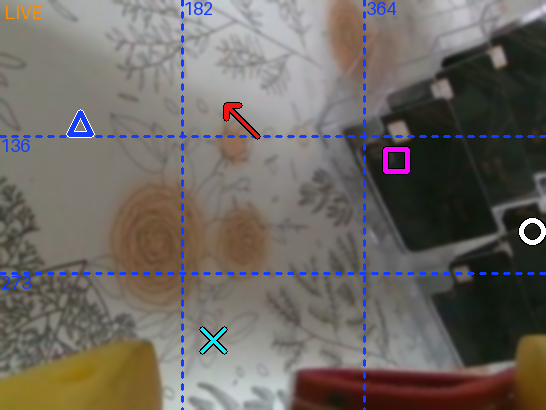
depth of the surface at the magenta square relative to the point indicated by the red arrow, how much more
52 millimeters

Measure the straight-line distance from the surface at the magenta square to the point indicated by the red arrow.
94 millimeters

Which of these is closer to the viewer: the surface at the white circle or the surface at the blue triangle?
the surface at the blue triangle

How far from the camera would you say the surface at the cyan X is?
231 millimeters

